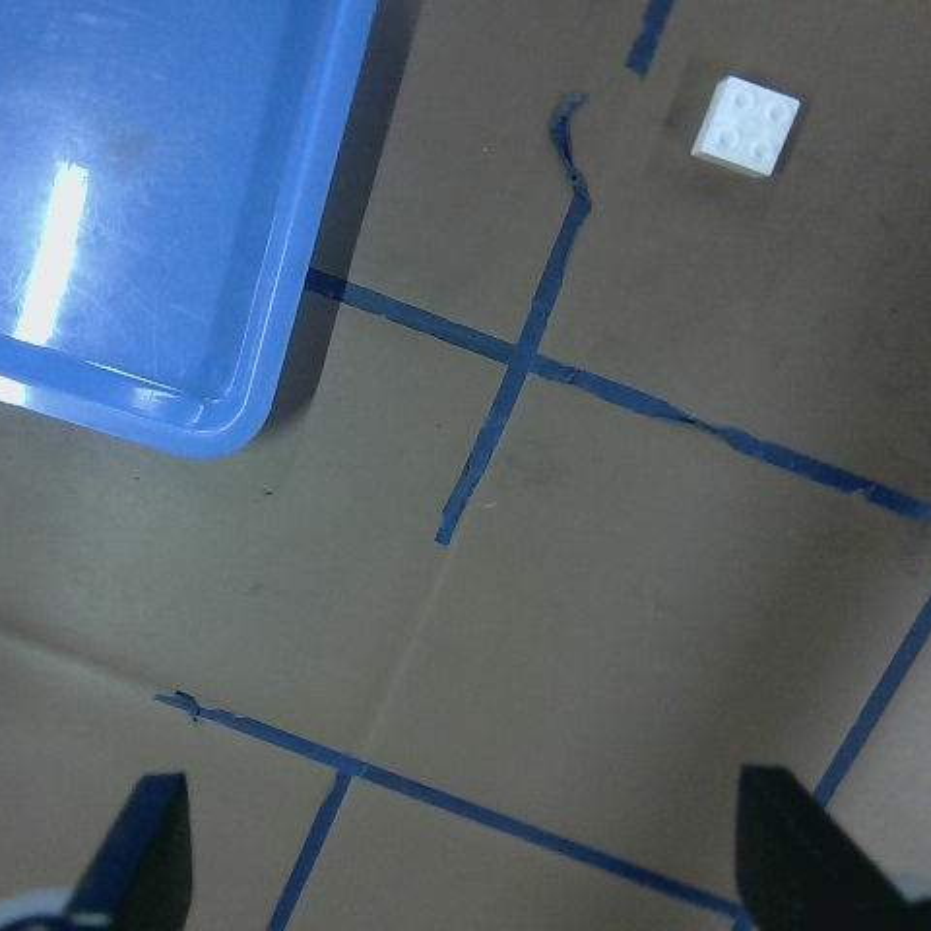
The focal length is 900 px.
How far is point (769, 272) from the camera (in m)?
0.413
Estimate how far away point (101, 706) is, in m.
0.491
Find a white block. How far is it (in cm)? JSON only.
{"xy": [747, 125], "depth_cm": 39.8}
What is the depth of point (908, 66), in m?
0.390
